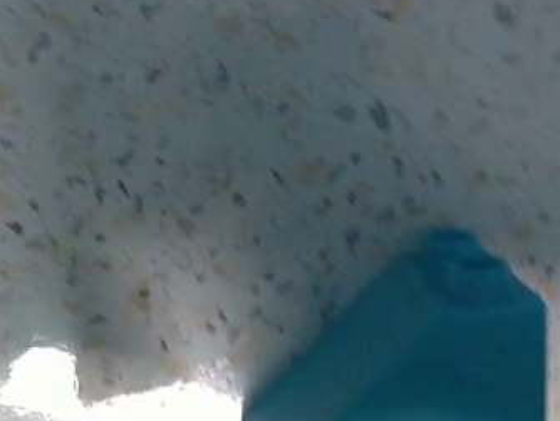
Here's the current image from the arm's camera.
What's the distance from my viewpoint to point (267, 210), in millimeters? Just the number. 115
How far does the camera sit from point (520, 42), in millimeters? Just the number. 109
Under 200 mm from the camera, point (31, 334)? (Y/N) Y.
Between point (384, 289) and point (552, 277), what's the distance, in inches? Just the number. 1.4
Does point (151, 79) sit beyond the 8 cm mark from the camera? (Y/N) Y.
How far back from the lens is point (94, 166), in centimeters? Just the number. 11.3
